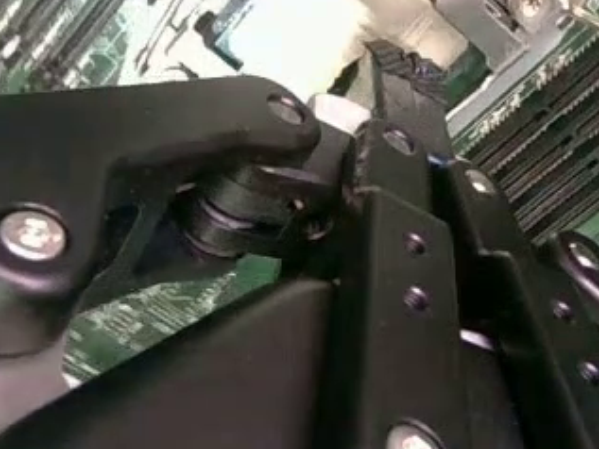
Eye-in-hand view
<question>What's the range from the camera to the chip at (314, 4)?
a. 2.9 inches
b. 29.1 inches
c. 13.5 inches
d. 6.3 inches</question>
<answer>d</answer>
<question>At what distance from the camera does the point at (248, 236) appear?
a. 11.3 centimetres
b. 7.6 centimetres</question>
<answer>a</answer>
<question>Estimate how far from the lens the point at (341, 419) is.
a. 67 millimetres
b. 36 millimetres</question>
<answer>a</answer>
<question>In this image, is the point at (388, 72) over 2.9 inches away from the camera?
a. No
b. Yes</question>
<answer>b</answer>
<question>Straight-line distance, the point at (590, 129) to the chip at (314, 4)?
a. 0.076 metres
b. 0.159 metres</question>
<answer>a</answer>
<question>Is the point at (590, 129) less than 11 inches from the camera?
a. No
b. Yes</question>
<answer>b</answer>
